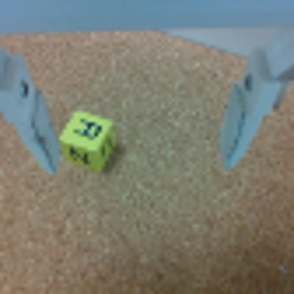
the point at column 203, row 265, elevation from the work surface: 0 millimetres
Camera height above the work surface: 288 millimetres
